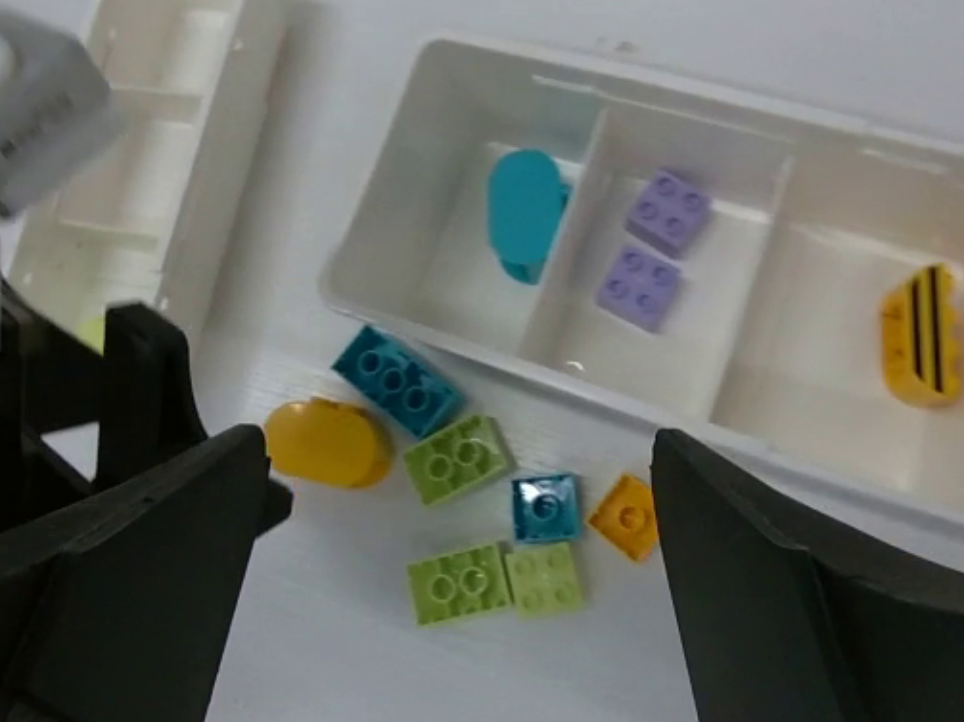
If the image were flipped only top to bottom, which side of the orange brick @ (623, 516) would the small teal brick @ (388, 374) be on, right or left? Return JSON.
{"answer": "left"}
Which has fewer pixel columns between it and the image's right edge: the small teal brick @ (388, 374) or the orange brick @ (623, 516)? Return JSON.
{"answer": "the orange brick"}
Which edge of the photo, left or right, is the three-compartment container @ (836, 205) farther from? Return JSON.
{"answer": "left"}
